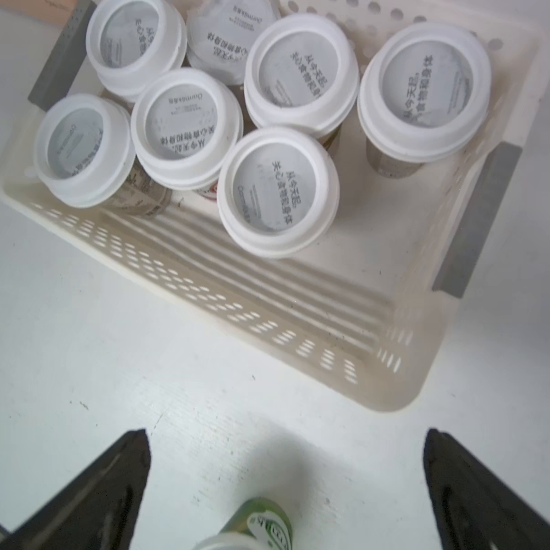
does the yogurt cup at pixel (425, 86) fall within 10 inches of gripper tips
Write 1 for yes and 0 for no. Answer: 1
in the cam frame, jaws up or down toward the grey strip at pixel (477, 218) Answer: Up, in the image.
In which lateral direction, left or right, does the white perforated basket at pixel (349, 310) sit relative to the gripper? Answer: For the white perforated basket at pixel (349, 310), it's right.
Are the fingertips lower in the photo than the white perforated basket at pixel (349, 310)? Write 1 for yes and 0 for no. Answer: 1.
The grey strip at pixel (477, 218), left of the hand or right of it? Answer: My answer: right.
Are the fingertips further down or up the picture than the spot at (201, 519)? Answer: In the picture, the fingertips appear further up.
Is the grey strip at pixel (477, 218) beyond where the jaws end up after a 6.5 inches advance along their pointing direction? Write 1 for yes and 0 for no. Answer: 0
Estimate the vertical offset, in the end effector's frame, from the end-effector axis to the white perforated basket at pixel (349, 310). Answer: The up/down offset of the white perforated basket at pixel (349, 310) from the tool axis, in the gripper frame, is 1.7 inches down.
